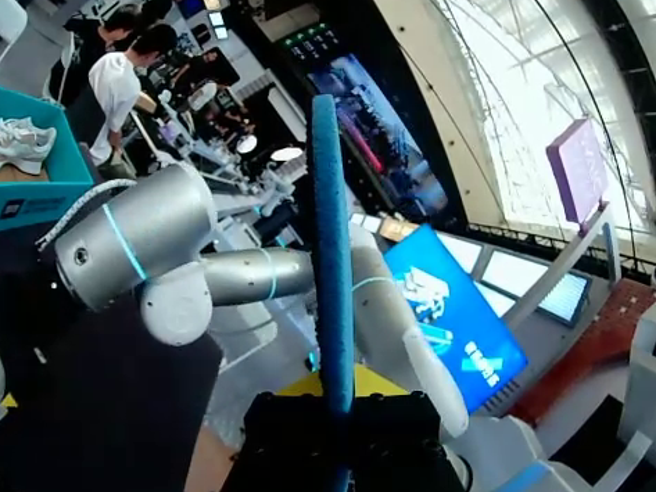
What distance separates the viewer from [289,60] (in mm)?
5626

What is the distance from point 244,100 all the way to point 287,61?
1312 mm

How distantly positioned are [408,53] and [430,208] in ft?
11.222

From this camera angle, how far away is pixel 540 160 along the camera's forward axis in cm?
398.2

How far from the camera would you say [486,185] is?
5.381 meters

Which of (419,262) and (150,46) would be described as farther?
(419,262)

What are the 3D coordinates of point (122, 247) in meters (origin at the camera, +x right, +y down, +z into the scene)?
(-0.202, 0.000, 0.238)

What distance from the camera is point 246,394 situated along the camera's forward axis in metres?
2.149

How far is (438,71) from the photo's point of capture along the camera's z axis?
4.676 m

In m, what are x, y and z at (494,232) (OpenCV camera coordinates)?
(3.449, -0.305, 5.408)

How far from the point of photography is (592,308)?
6.025 ft

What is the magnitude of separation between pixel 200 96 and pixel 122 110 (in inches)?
148.66

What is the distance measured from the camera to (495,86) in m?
4.078

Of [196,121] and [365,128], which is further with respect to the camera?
[365,128]

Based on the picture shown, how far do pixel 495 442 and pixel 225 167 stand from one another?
14.654ft

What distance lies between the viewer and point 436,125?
5.279 metres

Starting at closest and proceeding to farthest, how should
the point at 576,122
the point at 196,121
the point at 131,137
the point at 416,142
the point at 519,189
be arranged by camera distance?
the point at 576,122
the point at 131,137
the point at 196,121
the point at 519,189
the point at 416,142

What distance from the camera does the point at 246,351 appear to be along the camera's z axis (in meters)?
1.625

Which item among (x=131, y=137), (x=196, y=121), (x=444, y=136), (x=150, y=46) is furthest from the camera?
(x=444, y=136)

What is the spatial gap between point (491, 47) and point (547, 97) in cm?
134.8

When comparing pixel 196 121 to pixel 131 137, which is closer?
pixel 131 137

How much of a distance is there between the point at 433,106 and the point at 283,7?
430.4 cm

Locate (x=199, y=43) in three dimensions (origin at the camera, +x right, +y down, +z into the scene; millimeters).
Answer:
(-3410, -5212, 5711)
